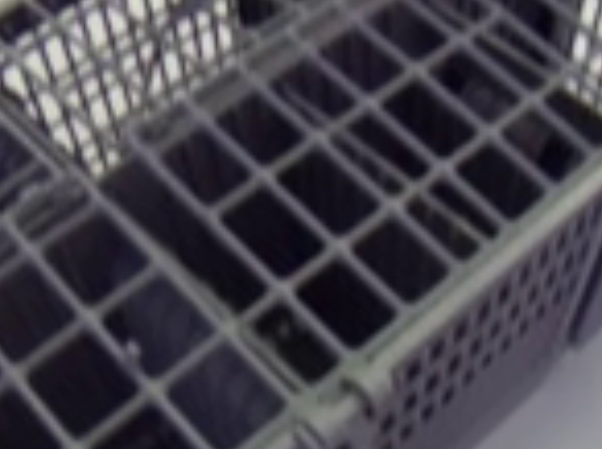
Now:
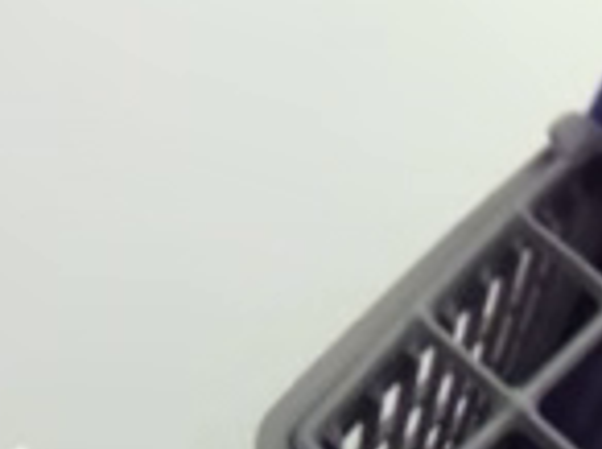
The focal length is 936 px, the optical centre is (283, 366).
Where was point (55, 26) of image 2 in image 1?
out of view
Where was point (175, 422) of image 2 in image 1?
out of view
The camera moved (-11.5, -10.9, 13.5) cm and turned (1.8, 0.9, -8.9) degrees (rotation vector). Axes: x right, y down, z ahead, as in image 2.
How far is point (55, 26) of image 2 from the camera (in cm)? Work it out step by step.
In image 1: out of view, so can't triangulate
Estimated depth ~ 30.3 cm
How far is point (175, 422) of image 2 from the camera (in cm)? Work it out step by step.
In image 1: out of view, so can't triangulate
Estimated depth ~ 22.8 cm
